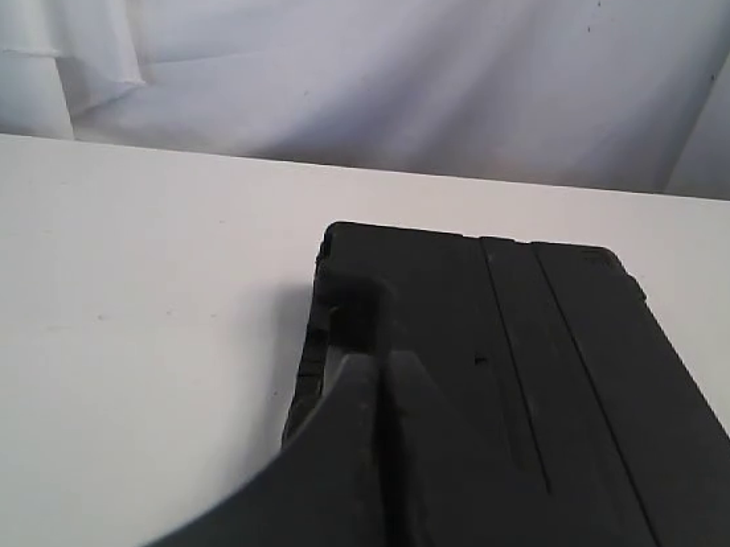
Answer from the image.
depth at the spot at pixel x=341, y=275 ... 40.5 centimeters
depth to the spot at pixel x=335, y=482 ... 7.4 centimeters
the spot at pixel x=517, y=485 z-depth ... 7.4 centimeters
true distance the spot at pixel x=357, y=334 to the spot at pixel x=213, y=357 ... 9.2 centimeters
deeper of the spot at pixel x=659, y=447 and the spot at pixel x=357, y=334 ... The spot at pixel x=357, y=334
